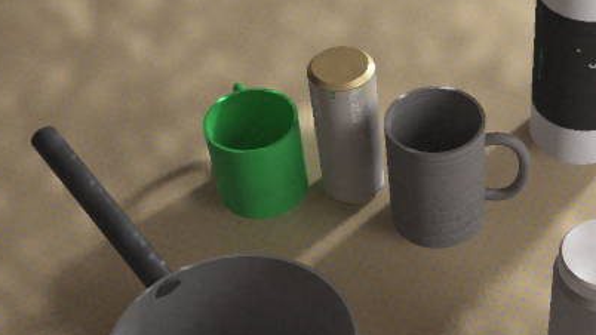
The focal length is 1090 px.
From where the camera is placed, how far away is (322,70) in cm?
84.7

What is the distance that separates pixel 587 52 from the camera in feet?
2.760

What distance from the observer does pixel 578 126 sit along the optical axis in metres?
0.898

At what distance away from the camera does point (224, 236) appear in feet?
3.015

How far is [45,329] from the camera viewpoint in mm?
872

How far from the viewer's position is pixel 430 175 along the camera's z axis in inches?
32.36

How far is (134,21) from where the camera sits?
1144 millimetres

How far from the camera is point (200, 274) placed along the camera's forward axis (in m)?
0.782

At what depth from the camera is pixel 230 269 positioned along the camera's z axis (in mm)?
784
